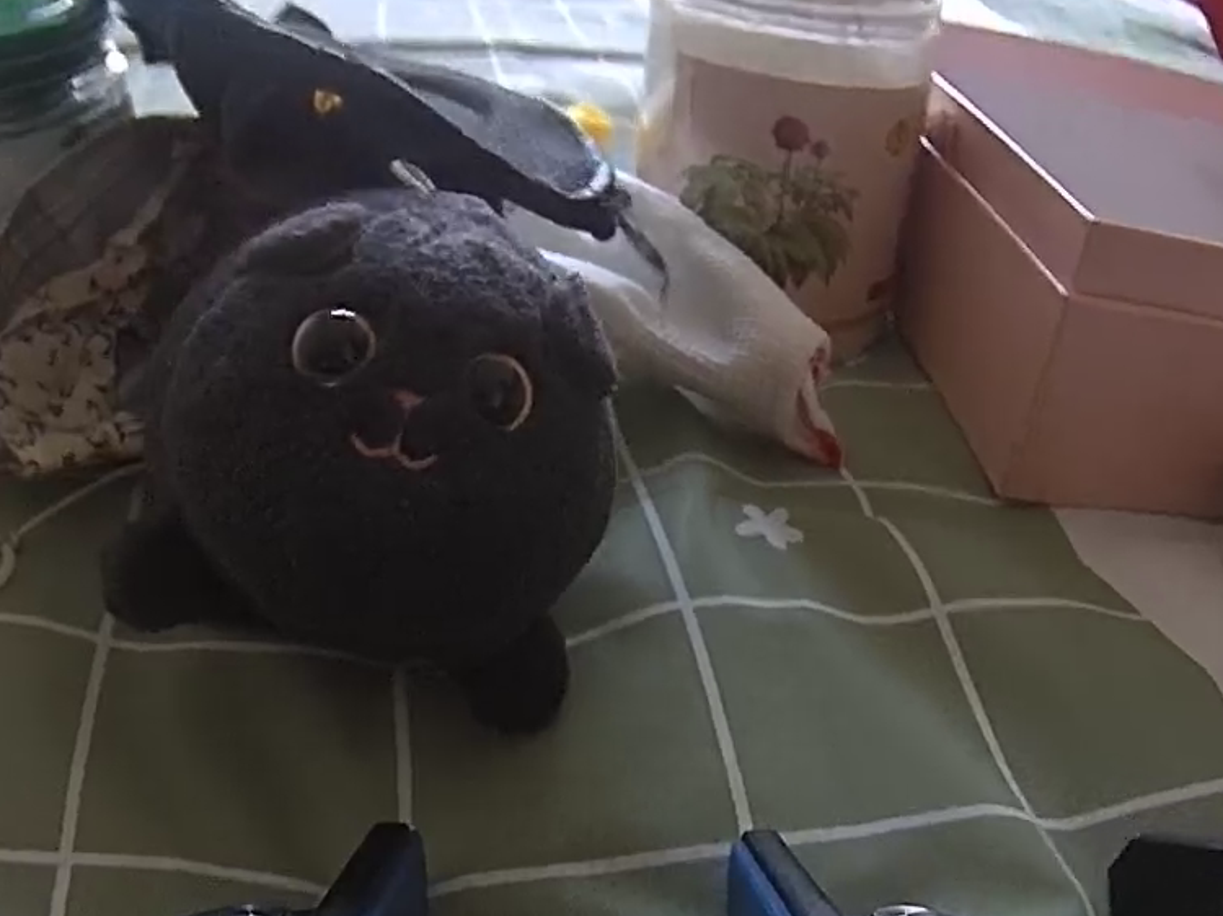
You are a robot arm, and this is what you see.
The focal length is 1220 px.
Q1. Do you know how wide the black plush cat at pixel (380, 405) is?
A1. 6.7 cm

